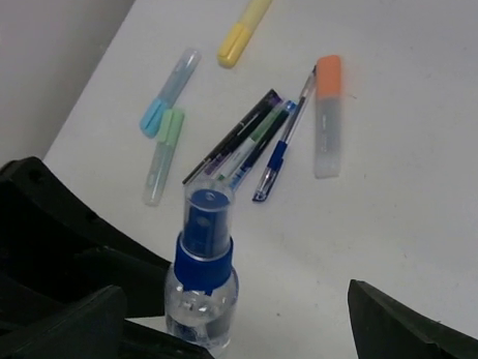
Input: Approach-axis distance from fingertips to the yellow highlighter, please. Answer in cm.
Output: 37.3 centimetres.
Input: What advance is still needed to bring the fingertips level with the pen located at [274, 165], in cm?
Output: 23.4 centimetres.
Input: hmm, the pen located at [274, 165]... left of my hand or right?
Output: Right.
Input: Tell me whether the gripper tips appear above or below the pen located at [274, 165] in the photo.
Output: Below.
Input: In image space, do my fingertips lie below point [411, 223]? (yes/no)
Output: Yes.
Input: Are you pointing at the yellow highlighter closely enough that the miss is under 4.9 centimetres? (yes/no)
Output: No.
